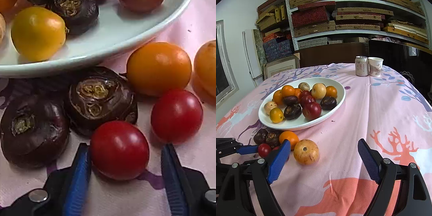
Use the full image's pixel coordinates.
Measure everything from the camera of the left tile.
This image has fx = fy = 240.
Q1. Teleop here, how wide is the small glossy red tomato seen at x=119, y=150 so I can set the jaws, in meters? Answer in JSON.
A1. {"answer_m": 0.029}

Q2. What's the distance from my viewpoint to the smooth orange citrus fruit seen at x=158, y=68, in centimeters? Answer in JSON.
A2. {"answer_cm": 13.9}

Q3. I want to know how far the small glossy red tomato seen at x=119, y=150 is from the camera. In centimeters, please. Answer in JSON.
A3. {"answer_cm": 10.9}

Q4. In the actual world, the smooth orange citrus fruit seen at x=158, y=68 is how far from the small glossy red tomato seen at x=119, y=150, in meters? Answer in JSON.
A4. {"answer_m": 0.054}

